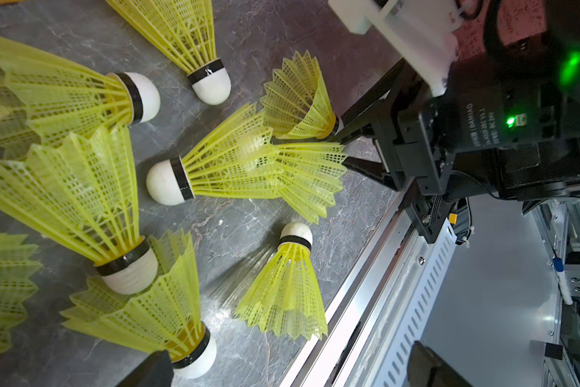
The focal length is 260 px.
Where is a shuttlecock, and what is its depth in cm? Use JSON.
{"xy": [165, 8], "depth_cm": 15.3}
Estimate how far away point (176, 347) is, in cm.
14.3
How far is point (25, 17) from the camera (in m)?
0.15
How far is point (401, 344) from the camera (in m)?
0.29
